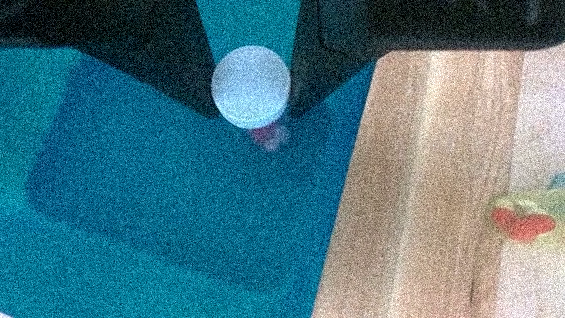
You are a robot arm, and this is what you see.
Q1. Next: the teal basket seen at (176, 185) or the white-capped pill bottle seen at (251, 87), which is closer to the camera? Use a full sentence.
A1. Of the teal basket seen at (176, 185) and the white-capped pill bottle seen at (251, 87), nearest the camera position is the white-capped pill bottle.

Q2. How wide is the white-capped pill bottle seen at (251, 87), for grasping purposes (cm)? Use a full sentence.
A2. To grasp the white-capped pill bottle seen at (251, 87), the gripper must open about 2.6 cm.

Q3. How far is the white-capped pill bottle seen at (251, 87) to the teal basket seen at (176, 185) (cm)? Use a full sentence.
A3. distance from the white-capped pill bottle seen at (251, 87) to the teal basket seen at (176, 185) is roughly 8.9 cm

